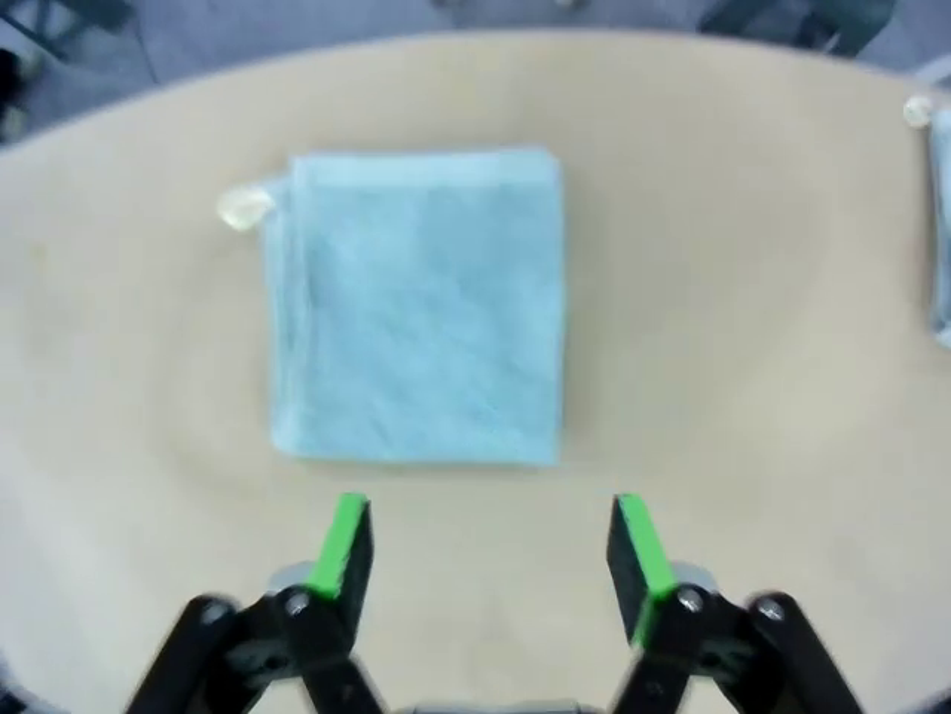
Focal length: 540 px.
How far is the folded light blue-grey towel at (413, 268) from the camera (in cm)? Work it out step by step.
True size ≈ 17.8 cm
Opposite edges: (411, 154), (418, 462)
Size in the image = √((418 − 411)² + (462 − 154)²) = 308 px
Depth = focal length × true size ÷ size in the image = 540 × 17.8 ÷ 308 = 31.2 cm
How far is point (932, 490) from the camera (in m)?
0.315
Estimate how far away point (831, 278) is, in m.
0.299
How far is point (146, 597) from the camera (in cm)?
35.9
